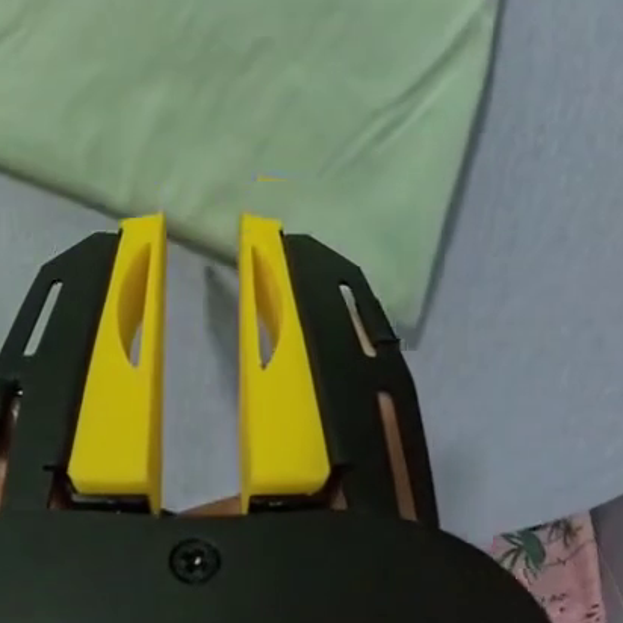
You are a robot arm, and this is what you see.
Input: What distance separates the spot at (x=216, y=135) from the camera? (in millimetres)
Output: It's 194 mm away.
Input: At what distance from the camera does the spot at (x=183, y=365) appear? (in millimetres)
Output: I'd estimate 256 mm.
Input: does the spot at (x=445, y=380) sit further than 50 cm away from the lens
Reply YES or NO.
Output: NO.
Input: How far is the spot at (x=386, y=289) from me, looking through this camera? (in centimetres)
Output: 19.7 cm.
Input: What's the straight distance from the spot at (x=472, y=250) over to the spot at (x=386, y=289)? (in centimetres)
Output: Just about 6.7 cm.
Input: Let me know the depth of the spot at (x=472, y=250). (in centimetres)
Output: 22.8 cm.
